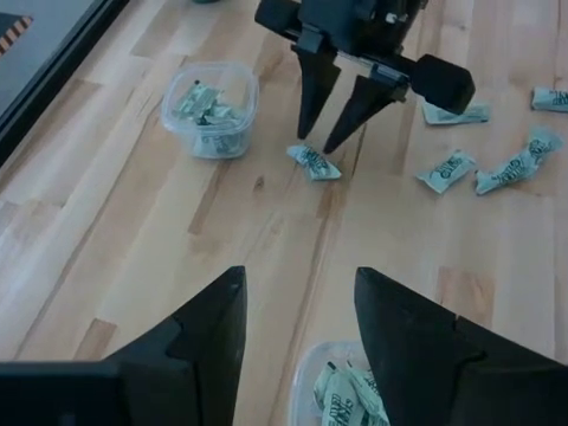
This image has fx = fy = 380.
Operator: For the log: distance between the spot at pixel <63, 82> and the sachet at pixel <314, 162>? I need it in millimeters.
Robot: 324
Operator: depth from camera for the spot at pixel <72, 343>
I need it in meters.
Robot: 0.30
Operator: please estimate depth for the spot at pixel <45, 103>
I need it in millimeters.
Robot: 432
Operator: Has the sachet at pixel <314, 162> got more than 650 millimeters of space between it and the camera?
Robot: no
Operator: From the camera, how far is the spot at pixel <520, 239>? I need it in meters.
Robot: 0.33
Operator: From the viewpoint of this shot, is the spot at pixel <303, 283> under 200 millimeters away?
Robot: no
